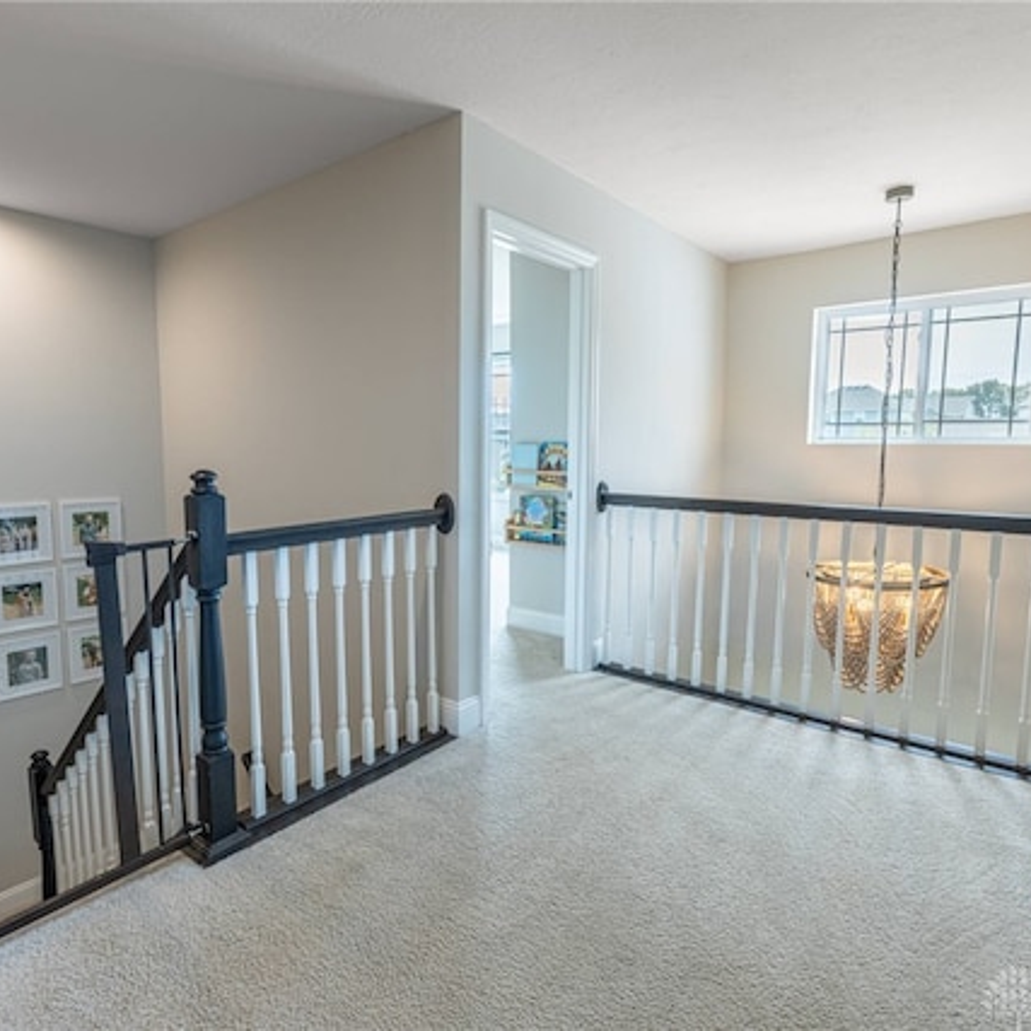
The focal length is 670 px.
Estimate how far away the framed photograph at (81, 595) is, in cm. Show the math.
Opposite edges: (77, 563), (81, 619)
Physical size ≈ 33.1 cm
Size in pixels = √((81 - 77)² + (619 - 563)²) = 56 px
Depth = focal length · physical size / size in pixels = 670 · 33.1 / 56 = 396.0 cm
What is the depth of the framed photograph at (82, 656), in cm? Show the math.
Opposite edges: (83, 623), (86, 682)
Physical size ≈ 34.7 cm
Size in pixels = √((86 - 83)² + (682 - 623)²) = 59 px
Depth = focal length · physical size / size in pixels = 670 · 34.7 / 59 = 394.1 cm
